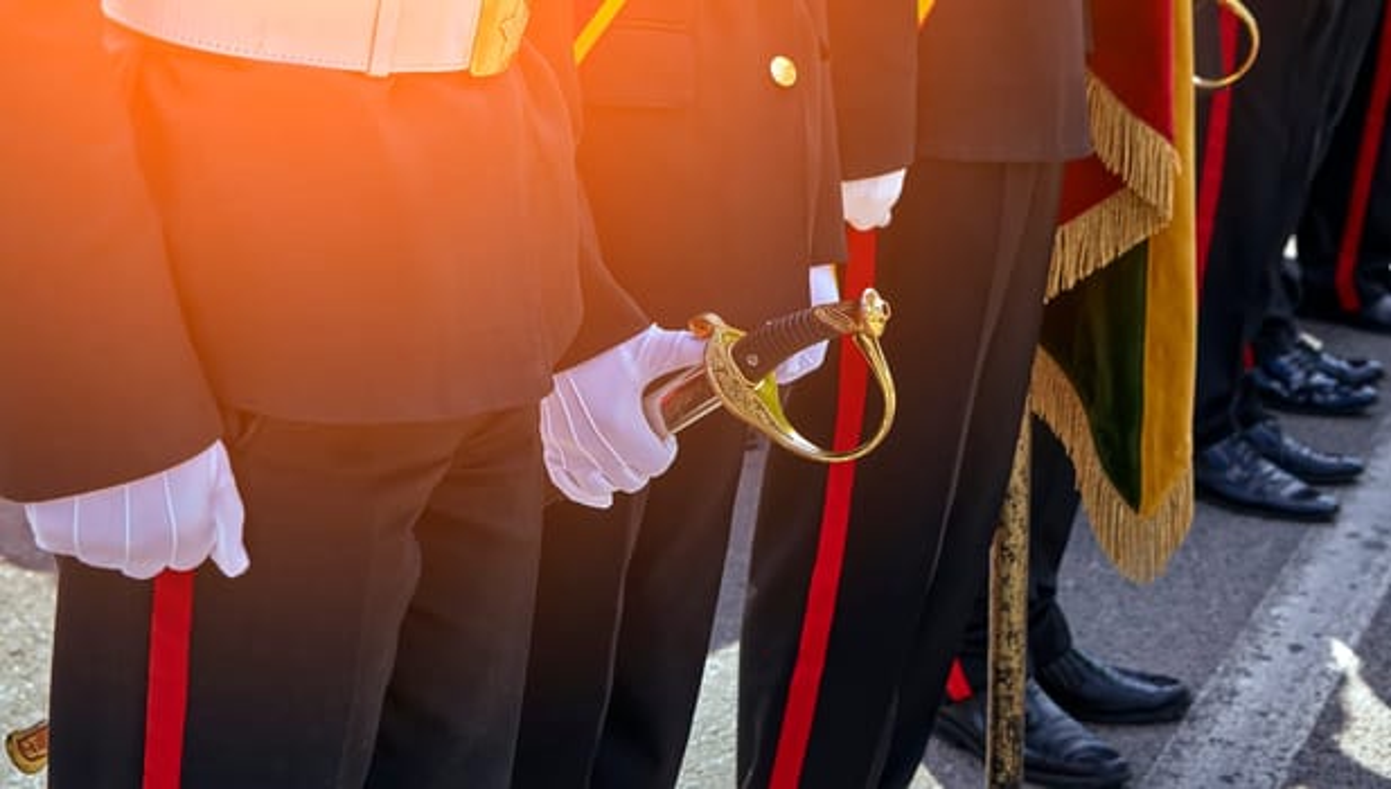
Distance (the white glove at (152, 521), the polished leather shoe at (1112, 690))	1.7m.
